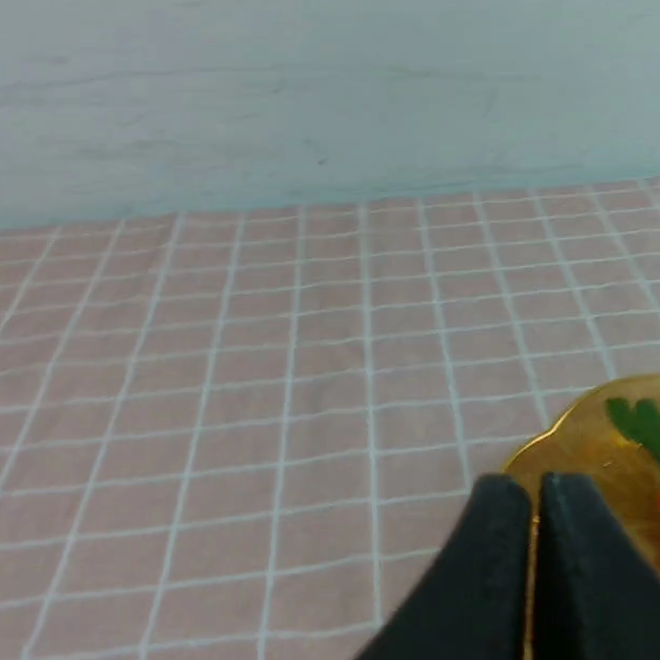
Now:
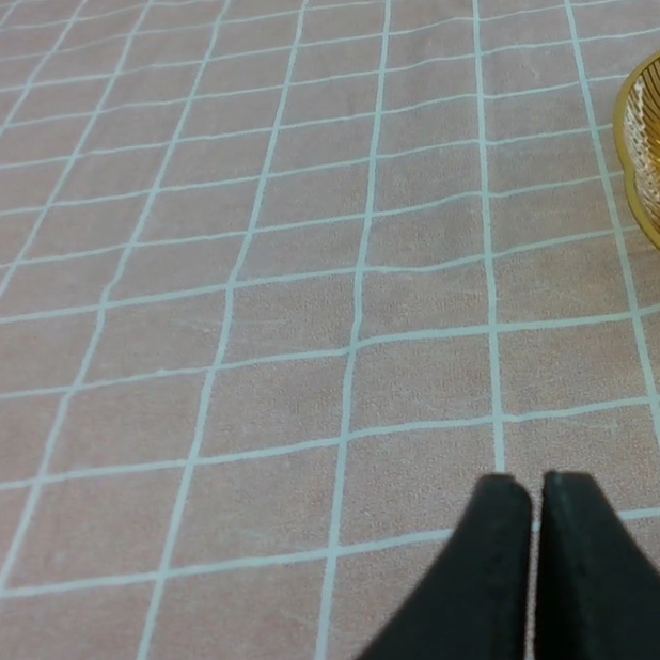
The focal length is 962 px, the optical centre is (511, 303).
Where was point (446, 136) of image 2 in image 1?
[342, 492]
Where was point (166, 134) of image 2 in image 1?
[82, 477]
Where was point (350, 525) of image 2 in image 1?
out of view
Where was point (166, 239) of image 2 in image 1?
[82, 596]
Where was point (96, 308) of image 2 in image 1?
out of view
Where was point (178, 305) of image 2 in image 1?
out of view
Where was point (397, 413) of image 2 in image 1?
out of view
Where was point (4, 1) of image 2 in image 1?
out of view
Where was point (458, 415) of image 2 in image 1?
out of view
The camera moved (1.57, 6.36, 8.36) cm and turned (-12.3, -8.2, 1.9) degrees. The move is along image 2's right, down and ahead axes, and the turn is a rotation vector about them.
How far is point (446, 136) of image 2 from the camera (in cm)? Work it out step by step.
Same point in image 1: (342, 492)
Lens distortion: small
With the camera's turn undone = (342, 492) rotated by (12.3, 8.2, -1.9) degrees = (486, 285)
Disparity in y = 285 - 136 = 149 px
Pixels from centre = 285 - 303 = -18 px
Depth = (focal length * move down - pixels from centre * move ahead) / disparity = (962 * 6.36 - (-18) * 8.36) / 149 = (6118.32 - (-150.48)) / 149 = 6268.8 / 149 = 42.1 cm
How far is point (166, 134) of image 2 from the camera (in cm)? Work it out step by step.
Same point in image 1: (82, 477)
Lens distortion: small
With the camera's turn undone = (82, 477) rotated by (12.3, 8.2, -1.9) degrees = (246, 276)
Disparity in y = 276 - 134 = 142 px
Pixels from centre = 276 - 303 = -27 px
Depth = (focal length * move down - pixels from centre * move ahead) / disparity = (962 * 6.36 - (-27) * 8.36) / 142 = (6118.32 - (-225.72)) / 142 = 6344.04 / 142 = 44.7 cm
